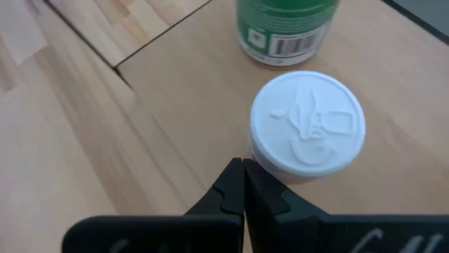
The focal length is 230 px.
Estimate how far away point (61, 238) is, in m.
0.193
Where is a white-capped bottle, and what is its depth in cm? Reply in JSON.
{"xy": [307, 123], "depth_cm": 9.1}
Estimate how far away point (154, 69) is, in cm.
18.1
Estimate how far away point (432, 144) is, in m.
0.141
